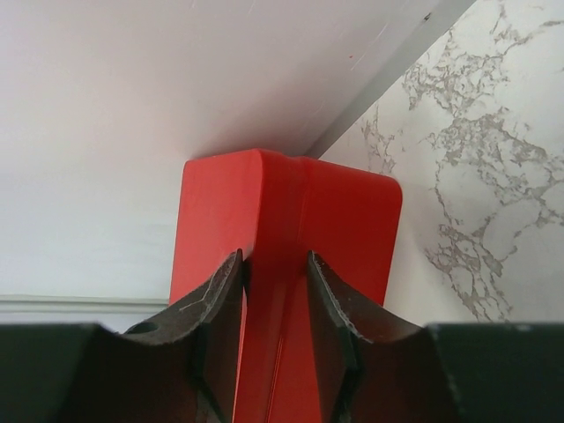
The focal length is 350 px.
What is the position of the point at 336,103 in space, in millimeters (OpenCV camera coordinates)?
(42, -81, 256)

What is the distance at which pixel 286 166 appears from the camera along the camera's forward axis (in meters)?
0.14

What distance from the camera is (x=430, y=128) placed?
163mm

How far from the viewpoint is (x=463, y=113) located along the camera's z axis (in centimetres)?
14.8

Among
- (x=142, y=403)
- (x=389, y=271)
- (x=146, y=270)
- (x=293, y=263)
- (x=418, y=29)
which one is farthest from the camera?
(x=146, y=270)

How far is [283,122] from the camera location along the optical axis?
0.889 feet

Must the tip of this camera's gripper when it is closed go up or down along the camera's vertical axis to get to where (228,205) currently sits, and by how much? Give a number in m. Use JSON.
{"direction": "up", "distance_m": 0.024}

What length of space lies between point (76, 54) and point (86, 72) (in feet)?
0.05

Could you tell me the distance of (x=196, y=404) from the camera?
6.3cm

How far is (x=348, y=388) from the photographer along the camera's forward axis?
0.06 metres

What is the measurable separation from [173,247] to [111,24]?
0.36 m

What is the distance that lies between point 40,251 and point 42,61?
370 millimetres

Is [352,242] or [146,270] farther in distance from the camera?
[146,270]

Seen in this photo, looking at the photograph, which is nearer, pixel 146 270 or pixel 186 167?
pixel 186 167

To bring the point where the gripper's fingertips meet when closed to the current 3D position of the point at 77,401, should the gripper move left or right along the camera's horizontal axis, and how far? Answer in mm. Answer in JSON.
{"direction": "left", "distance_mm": 16}

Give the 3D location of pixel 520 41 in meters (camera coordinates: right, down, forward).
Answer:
(0.092, -0.065, 0.130)

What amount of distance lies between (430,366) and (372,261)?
13.8 centimetres

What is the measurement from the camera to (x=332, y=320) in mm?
79

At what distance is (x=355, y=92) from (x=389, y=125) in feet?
0.23

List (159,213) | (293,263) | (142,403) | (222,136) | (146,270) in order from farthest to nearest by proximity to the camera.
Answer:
(146,270), (159,213), (222,136), (293,263), (142,403)

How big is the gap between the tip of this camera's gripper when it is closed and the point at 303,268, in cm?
1.3

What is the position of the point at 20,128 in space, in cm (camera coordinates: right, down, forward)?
(-19.2, -6.2, 25.1)

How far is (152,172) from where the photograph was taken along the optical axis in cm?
31.9

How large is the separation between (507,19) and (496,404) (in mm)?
159

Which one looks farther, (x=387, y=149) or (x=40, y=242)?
(x=40, y=242)

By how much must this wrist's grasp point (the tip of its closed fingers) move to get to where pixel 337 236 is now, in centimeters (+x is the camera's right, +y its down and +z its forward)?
(2.7, -1.0, 0.7)

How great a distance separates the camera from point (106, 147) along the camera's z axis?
0.922 ft
